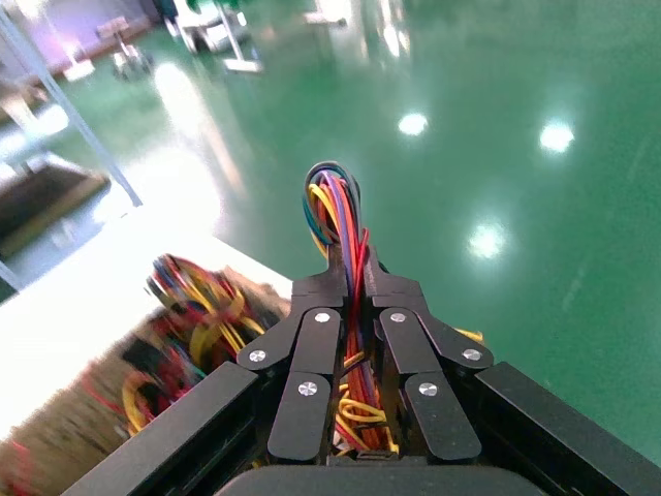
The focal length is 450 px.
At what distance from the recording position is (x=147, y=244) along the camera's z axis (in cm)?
86.2

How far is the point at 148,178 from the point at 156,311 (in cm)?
264.6

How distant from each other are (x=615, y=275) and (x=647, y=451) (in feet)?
1.70

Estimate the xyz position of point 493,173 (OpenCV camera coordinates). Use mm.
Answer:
(656, -303, 1834)

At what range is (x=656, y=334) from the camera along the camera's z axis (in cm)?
119.5

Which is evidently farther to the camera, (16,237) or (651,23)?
(651,23)

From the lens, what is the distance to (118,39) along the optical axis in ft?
15.98

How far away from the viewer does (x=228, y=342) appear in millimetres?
299

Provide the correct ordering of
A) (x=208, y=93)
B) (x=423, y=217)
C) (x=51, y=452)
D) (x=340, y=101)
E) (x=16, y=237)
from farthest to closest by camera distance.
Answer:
(x=208, y=93) → (x=340, y=101) → (x=423, y=217) → (x=16, y=237) → (x=51, y=452)

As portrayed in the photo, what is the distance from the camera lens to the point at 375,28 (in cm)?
336.8

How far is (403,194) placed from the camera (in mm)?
1916

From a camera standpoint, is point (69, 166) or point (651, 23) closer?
point (69, 166)

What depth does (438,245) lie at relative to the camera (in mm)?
1647

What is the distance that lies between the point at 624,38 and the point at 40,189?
8.897 feet

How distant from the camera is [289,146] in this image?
2.49 meters

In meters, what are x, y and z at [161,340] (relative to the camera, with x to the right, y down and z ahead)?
(-0.108, 0.059, 0.283)

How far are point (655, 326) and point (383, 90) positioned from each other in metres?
1.89

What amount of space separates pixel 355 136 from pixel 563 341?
58.38 inches

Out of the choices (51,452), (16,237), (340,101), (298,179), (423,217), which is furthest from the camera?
(340,101)

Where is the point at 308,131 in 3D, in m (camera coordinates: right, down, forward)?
(-0.128, -0.654, 2.545)

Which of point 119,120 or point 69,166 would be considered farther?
point 119,120

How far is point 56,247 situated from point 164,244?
0.83 m

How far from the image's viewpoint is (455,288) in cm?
149.1
